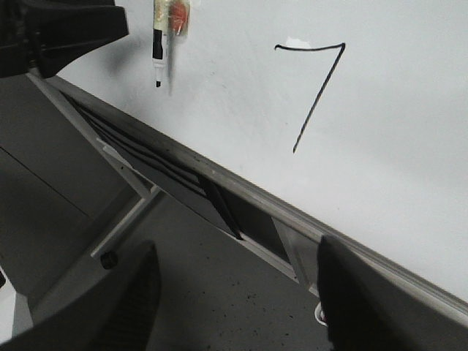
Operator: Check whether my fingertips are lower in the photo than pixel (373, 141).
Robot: Yes
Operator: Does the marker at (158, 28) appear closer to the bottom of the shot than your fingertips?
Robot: No
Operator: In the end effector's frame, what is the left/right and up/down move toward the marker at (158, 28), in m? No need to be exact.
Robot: Left: 0.07 meters, then up: 0.07 meters
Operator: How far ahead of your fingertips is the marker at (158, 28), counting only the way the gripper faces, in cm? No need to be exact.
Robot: 28 centimeters
